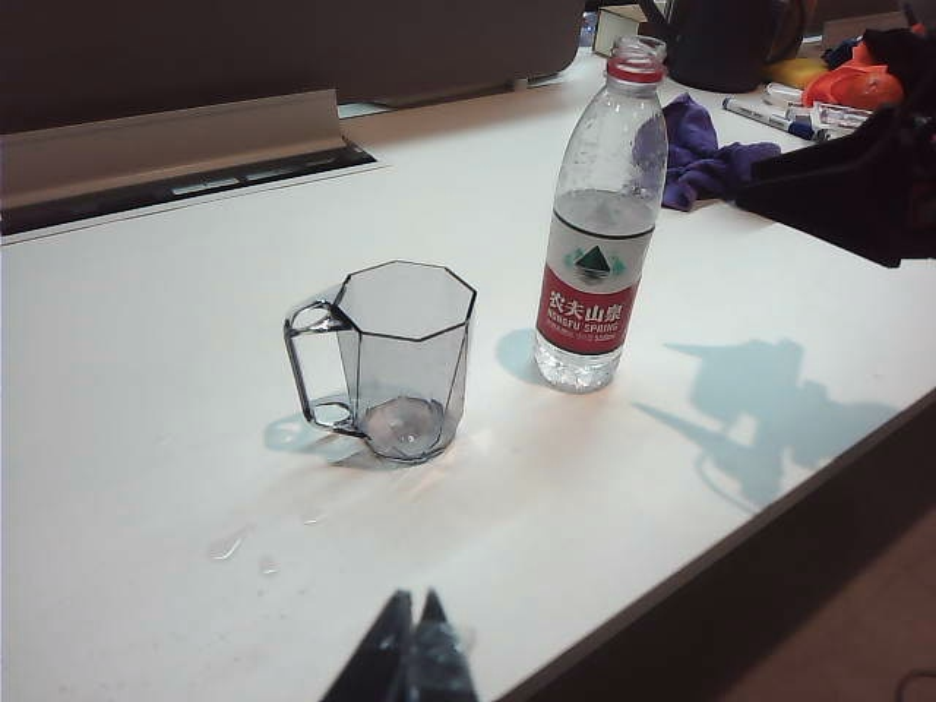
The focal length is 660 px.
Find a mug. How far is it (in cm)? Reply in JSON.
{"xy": [398, 315], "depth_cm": 40.5}
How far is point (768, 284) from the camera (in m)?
0.606
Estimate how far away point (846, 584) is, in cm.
115.3
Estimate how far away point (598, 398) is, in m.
0.471
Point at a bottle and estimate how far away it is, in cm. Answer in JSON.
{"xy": [612, 174], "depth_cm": 37.5}
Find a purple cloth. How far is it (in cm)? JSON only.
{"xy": [704, 171], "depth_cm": 72.9}
